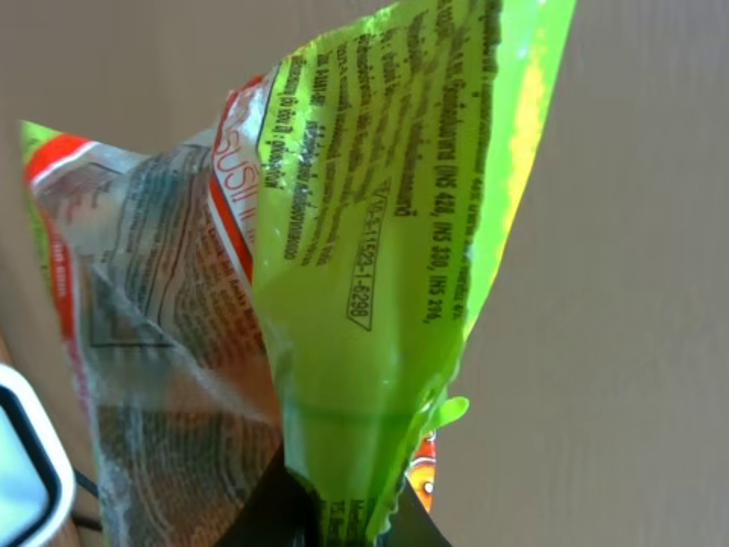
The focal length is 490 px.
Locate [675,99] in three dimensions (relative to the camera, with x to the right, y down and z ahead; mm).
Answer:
(112, -63, 183)

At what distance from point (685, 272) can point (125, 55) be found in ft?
0.848

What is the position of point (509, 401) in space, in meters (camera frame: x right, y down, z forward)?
(0.065, 0.058, 0.226)

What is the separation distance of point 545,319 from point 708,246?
0.065 metres

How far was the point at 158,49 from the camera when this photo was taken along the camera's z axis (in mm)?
217

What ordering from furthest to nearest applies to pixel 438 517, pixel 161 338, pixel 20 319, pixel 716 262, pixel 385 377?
pixel 20 319 → pixel 438 517 → pixel 716 262 → pixel 161 338 → pixel 385 377

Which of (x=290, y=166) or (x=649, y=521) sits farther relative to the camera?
(x=649, y=521)

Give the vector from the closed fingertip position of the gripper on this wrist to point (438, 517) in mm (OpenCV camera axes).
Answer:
(42, 88, 155)

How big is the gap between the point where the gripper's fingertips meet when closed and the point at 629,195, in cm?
16.0

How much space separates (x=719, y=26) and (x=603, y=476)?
0.185 metres

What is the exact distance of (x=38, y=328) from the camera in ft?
0.910

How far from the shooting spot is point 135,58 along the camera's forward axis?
22.1 cm

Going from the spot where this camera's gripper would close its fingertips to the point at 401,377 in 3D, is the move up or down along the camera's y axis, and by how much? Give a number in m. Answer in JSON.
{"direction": "up", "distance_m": 0.021}

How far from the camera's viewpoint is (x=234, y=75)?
21.3cm

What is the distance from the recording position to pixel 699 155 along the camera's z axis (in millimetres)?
187

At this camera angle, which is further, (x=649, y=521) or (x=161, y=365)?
(x=649, y=521)

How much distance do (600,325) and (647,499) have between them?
0.282 ft

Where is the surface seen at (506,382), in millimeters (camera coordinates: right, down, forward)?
(63, 49, 224)

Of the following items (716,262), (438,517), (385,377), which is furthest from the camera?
(438,517)

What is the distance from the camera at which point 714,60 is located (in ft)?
0.583

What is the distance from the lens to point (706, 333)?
20.3 cm

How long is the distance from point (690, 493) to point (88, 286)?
0.252 m

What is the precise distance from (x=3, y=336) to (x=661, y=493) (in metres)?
0.358

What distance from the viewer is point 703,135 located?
0.185 metres

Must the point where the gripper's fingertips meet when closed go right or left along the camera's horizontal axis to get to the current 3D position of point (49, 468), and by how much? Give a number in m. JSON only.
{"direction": "left", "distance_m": 0.130}

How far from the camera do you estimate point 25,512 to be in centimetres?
19.4

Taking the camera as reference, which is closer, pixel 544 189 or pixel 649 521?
pixel 544 189
